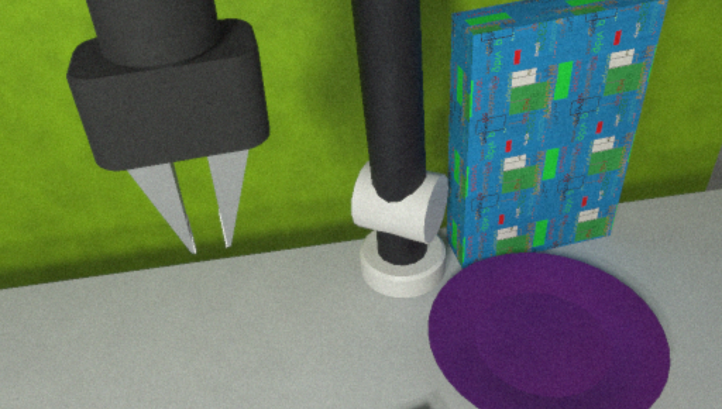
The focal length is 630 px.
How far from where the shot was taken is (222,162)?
13.54 inches

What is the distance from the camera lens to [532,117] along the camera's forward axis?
655 mm

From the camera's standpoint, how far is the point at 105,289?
780 millimetres

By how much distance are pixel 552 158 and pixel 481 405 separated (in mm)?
271

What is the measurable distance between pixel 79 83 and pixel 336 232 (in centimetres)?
95.1

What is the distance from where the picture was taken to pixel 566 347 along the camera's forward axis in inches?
26.31

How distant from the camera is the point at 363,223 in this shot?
27.69 inches

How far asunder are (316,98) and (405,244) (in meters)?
0.411

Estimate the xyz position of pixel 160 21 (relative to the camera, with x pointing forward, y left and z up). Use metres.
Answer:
(0.272, 0.088, 0.080)

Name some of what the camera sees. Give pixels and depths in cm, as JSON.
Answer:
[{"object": "plate", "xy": [549, 344], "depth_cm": 67.2}, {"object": "box", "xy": [546, 116], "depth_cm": 65.8}]

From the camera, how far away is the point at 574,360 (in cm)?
65.6

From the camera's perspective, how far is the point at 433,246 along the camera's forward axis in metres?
0.753

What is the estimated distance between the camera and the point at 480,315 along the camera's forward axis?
0.708 m

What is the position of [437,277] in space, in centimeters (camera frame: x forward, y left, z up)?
(73.9, -8.8, -8.4)
